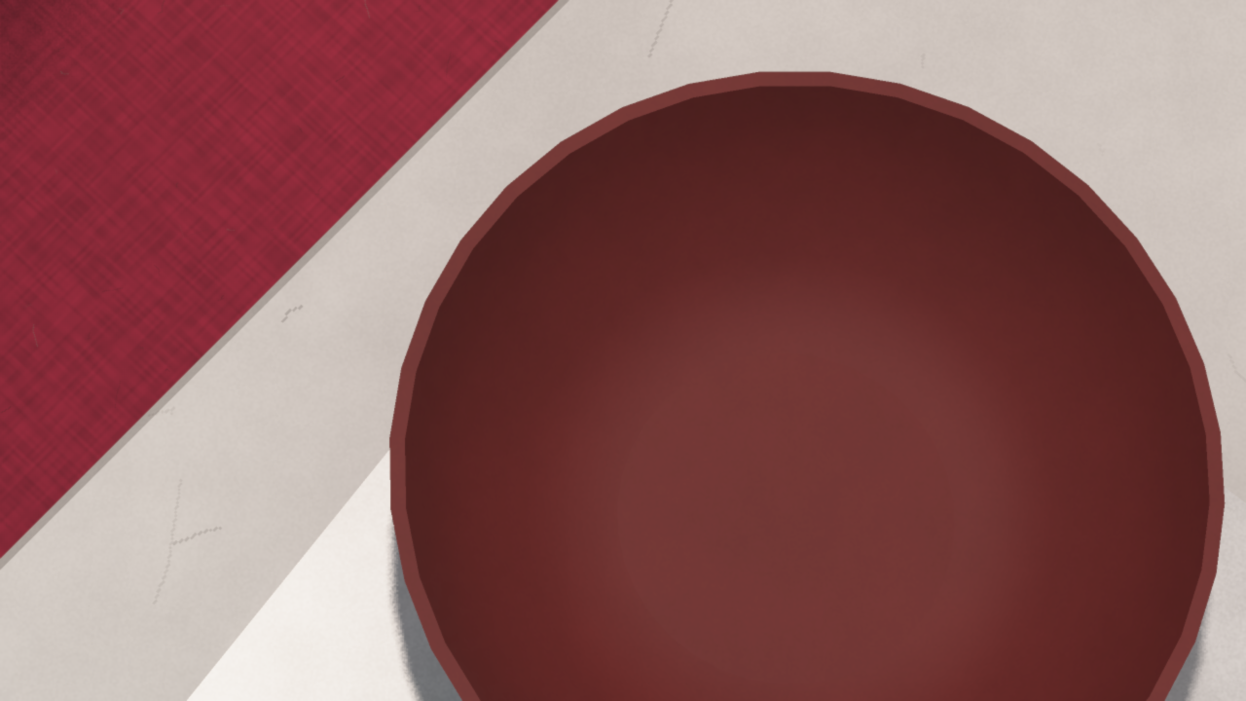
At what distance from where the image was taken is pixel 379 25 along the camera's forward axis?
6.044 ft

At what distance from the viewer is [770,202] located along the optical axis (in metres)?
1.026

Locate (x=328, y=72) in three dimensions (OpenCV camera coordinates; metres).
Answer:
(-0.107, -0.101, 1.836)

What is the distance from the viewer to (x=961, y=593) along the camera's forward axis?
1.023 meters

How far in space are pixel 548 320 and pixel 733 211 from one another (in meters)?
0.044

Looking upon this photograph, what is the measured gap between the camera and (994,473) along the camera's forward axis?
1.029 metres

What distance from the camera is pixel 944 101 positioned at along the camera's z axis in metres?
1.008

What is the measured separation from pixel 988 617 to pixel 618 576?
0.075m

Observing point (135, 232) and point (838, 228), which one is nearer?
point (838, 228)

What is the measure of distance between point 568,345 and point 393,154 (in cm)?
81.5

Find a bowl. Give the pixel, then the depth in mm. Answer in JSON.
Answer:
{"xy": [804, 417], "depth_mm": 1030}

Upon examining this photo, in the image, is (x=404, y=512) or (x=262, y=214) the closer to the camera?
(x=404, y=512)

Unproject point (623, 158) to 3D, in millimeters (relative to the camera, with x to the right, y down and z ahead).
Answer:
(0, -38, 1009)

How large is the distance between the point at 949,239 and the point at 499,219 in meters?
0.096

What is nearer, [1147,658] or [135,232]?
[1147,658]

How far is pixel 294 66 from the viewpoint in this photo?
1.836 meters

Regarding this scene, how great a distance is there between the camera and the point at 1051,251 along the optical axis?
1016mm

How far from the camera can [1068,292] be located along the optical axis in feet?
3.339
